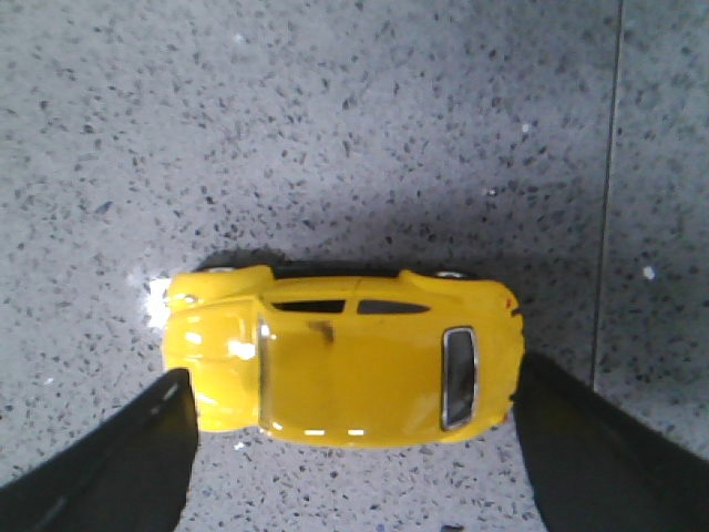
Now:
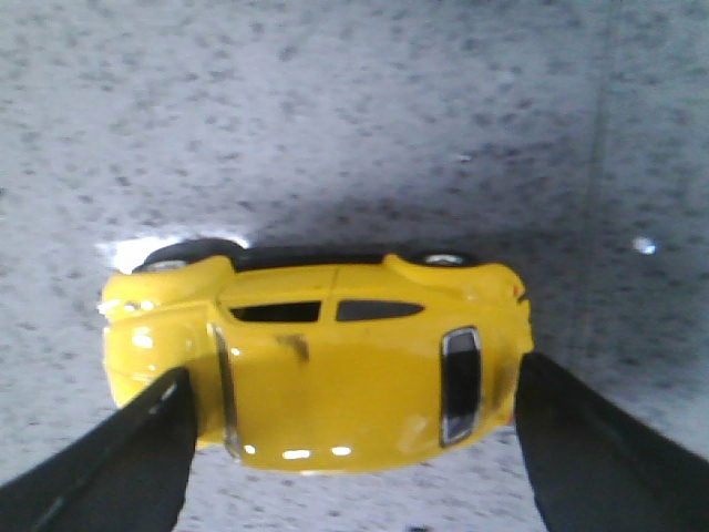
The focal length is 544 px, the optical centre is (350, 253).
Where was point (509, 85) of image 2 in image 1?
[529, 135]
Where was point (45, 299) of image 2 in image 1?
[135, 296]
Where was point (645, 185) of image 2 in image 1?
[648, 221]
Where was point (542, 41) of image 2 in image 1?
[558, 100]
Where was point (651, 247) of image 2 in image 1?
[657, 275]
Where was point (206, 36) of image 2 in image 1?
[286, 88]
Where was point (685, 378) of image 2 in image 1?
[690, 397]
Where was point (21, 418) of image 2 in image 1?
[103, 400]
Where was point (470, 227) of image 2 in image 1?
[495, 251]
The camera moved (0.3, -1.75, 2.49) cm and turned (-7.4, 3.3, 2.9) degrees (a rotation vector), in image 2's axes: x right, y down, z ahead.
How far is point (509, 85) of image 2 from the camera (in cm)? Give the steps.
Same point in image 1: (529, 135)
Lens distortion: small
Without the rotation = (529, 135) rotated by (7.4, -3.3, -2.9) degrees = (493, 53)
Disparity in y = 53 − 85 = -32 px
Pixels from centre = 53 − 253 = -200 px
Depth = (focal length × move down − pixels from centre × move ahead) / disparity = (544 × (-1.75) − (-200) × 2.49) / (-32) = (-952 − (-498)) / (-32) = -454 / (-32) = 14.2 cm
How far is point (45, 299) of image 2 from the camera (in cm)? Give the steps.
Same point in image 1: (135, 296)
Lens distortion: small
Without the rotation = (135, 296) rotated by (7.4, -3.3, -2.9) degrees = (99, 238)
Disparity in y = 238 − 299 = -61 px
Pixels from centre = 238 − 253 = -15 px
Depth = (focal length × move down − pixels from centre × move ahead) / disparity = (544 × (-1.75) − (-15) × 2.49) / (-61) = (-952 − (-37.35)) / (-61) = -914.65 / (-61) = 15.0 cm
